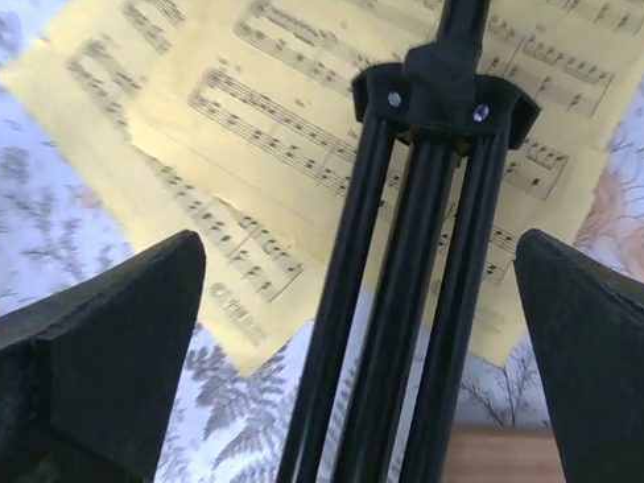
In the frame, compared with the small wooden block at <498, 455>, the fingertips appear higher.
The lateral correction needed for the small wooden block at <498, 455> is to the right.
